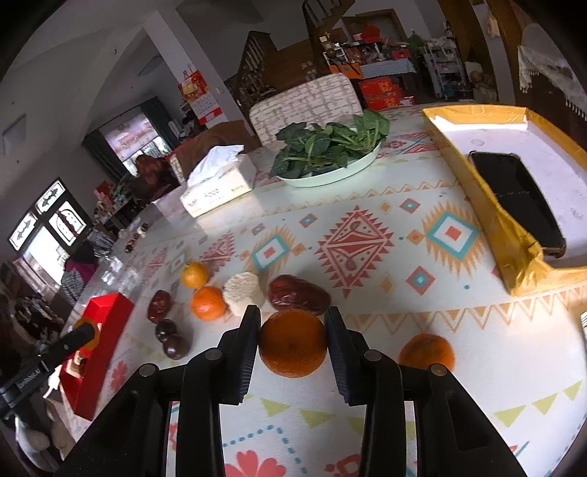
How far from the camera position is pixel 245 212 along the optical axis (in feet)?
1.124

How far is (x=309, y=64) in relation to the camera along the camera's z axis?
8.759 ft

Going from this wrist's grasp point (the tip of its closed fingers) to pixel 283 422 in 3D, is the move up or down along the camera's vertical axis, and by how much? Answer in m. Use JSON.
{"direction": "down", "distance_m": 0.074}

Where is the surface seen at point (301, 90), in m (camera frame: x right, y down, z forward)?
(0.041, -0.596, 0.667)

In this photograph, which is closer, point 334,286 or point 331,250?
point 334,286

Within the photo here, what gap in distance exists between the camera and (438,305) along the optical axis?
126 millimetres

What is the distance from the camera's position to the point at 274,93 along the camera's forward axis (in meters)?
3.020

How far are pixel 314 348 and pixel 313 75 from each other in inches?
143.61

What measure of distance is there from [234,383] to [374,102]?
2240 millimetres

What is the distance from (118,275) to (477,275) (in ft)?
2.307

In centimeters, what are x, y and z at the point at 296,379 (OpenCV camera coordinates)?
(0.5, 8.7, 13.8)

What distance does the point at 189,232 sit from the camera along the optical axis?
0.402 m

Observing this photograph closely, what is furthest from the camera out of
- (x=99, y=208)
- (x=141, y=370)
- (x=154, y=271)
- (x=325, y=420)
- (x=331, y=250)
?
(x=99, y=208)

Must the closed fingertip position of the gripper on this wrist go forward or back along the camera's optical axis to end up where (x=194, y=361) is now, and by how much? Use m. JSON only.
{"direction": "back", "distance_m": 0.057}

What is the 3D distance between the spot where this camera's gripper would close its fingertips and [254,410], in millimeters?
79

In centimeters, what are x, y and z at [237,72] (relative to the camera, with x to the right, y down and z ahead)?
(-94.8, -326.3, 300.9)

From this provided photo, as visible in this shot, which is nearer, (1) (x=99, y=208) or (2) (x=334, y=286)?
(2) (x=334, y=286)

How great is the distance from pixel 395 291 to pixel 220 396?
134mm

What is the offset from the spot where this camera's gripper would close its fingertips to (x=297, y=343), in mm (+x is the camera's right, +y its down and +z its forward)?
(2, 6, -29)

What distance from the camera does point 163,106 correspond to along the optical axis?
16.907ft

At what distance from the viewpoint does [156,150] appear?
519.5cm

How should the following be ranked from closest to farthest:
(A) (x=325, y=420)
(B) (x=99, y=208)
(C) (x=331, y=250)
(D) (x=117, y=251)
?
(A) (x=325, y=420) < (C) (x=331, y=250) < (D) (x=117, y=251) < (B) (x=99, y=208)

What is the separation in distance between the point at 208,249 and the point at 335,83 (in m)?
0.729

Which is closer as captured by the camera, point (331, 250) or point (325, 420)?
point (325, 420)

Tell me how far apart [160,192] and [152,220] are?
10.172 ft

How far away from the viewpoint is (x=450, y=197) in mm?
181

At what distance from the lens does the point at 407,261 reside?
0.530 feet
